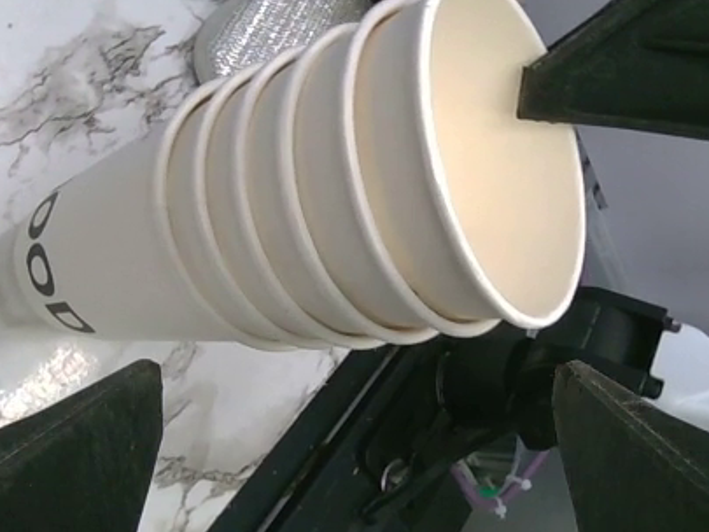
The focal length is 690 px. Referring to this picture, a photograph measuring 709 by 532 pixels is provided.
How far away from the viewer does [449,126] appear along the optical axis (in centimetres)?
19.7

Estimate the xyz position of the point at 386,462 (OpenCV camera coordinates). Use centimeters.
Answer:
(2.0, 12.4, 42.5)

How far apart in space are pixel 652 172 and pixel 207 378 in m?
0.48

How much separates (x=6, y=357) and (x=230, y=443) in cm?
11.9

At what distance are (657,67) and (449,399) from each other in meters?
0.30

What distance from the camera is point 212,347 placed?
1.160 ft

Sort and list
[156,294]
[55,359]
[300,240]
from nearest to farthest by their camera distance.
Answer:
[300,240], [156,294], [55,359]

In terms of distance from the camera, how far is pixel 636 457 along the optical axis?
0.10 m

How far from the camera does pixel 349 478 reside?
1.345ft

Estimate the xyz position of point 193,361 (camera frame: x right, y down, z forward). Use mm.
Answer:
(-80, 48, 346)

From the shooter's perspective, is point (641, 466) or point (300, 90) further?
point (300, 90)

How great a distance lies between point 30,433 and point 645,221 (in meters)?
0.66

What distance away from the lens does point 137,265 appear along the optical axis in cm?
20.4

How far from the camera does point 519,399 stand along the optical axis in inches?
15.54

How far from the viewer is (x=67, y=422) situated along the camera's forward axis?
107 mm

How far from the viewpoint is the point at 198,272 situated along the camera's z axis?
0.19 meters

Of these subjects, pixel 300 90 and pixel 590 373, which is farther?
pixel 300 90

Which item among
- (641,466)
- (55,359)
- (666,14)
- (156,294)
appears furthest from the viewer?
(55,359)

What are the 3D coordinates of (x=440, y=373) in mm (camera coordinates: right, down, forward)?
(58, 72, 456)

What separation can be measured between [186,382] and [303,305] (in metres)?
0.19

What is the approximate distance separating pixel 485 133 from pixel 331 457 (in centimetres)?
25.9

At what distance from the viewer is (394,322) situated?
0.548 ft

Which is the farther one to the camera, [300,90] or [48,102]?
[48,102]
